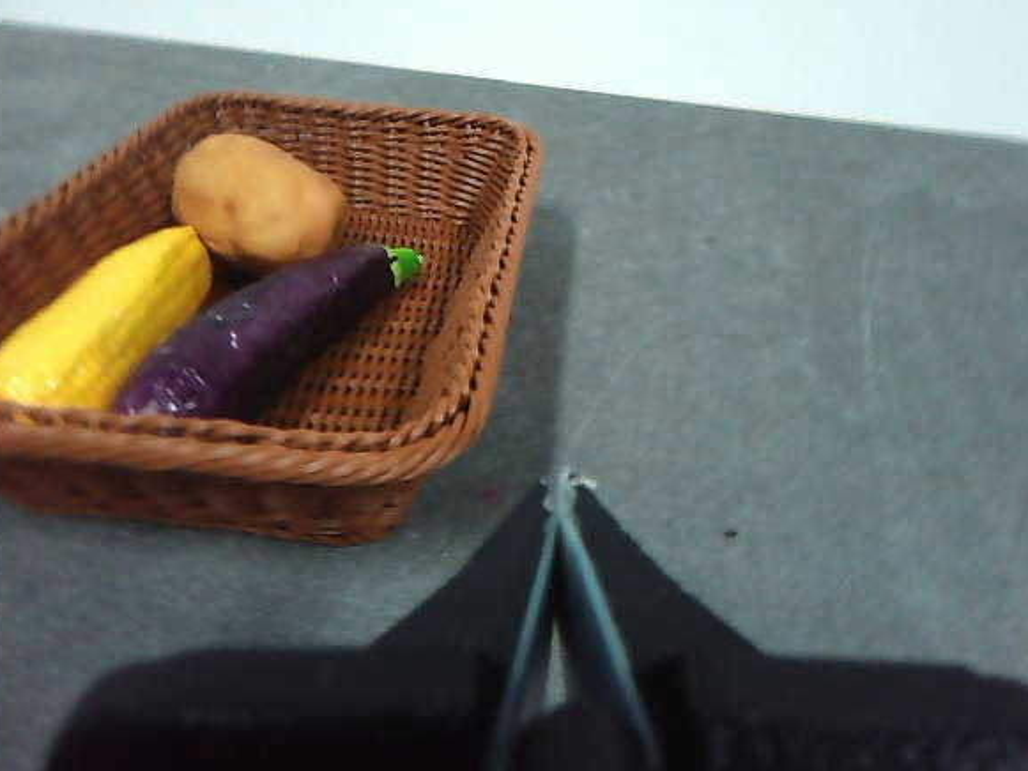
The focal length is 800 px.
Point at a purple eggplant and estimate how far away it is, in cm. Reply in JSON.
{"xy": [262, 331], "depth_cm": 28.3}
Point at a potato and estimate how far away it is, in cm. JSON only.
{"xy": [259, 197], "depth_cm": 33.7}
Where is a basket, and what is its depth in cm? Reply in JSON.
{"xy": [467, 351], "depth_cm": 25.7}
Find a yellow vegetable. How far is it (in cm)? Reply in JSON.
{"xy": [99, 319], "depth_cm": 27.2}
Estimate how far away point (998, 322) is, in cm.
44.6
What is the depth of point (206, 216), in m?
0.343
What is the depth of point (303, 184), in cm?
34.5
